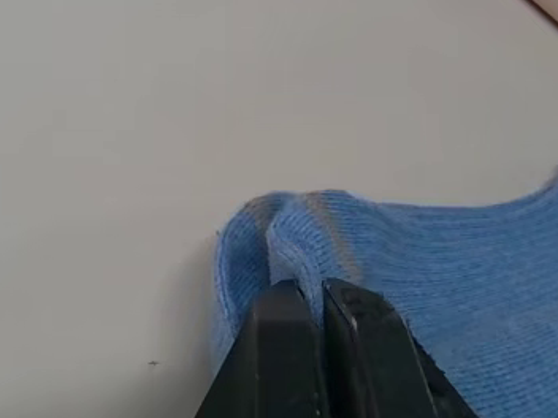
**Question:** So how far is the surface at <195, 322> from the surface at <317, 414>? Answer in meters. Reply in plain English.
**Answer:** Around 0.062 m, point to point.

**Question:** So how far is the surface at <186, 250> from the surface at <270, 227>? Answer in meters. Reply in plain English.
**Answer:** Around 0.028 m, point to point.

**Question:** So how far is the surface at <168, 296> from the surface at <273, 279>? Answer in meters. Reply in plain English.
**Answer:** Around 0.028 m, point to point.

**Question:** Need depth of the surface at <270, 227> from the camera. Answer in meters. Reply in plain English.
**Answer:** It's 0.114 m away.

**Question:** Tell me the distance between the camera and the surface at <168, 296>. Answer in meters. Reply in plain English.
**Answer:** Close to 0.124 m.

